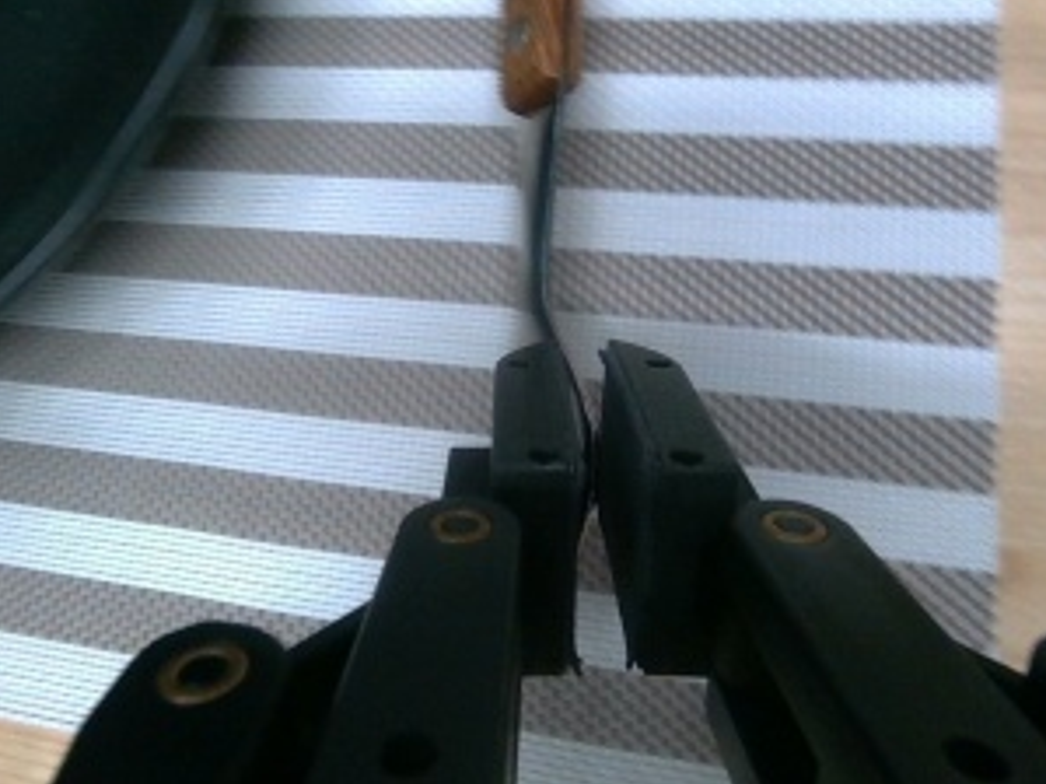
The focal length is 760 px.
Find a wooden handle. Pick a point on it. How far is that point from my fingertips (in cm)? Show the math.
Where the fingertips would meet: at (565, 432), depth ≈ 11.2 cm
Wooden handle: at (540, 5), depth ≈ 12.8 cm
Forward = object depth − fingertip depth = 12.8 − 11.2 = 1.6 cm
Right of the fingertips ≈ -0.3 cm
Down from the fingertips ≈ -7.1 cm
Straight-line distance = √(forward² + right² + down²) = √(1.6² + (-0.3)² + (-7.1)²) = 7.3 cm
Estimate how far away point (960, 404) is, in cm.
11.8
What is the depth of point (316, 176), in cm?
14.5
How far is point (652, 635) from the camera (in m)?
0.080
